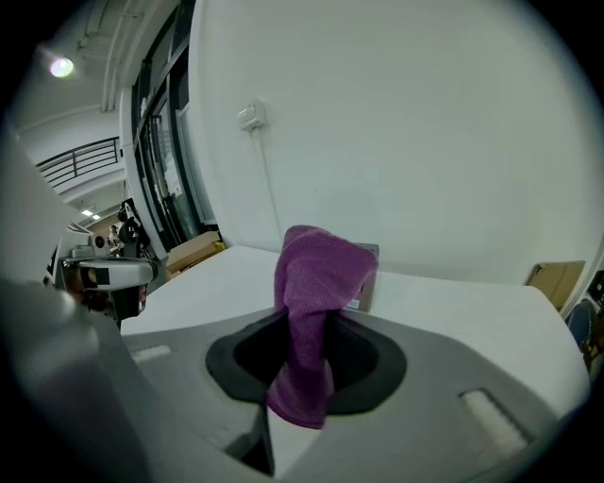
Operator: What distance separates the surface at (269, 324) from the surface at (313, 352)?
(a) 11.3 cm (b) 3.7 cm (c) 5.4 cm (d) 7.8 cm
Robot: c
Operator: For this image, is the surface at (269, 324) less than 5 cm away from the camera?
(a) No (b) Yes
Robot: a
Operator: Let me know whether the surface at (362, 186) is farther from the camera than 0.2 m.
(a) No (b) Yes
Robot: b
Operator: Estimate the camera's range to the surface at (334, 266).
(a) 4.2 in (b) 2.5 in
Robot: a
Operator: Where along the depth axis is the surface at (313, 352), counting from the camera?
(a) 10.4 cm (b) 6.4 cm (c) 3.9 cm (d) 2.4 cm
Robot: a
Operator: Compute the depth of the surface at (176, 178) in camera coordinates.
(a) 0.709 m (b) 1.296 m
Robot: b
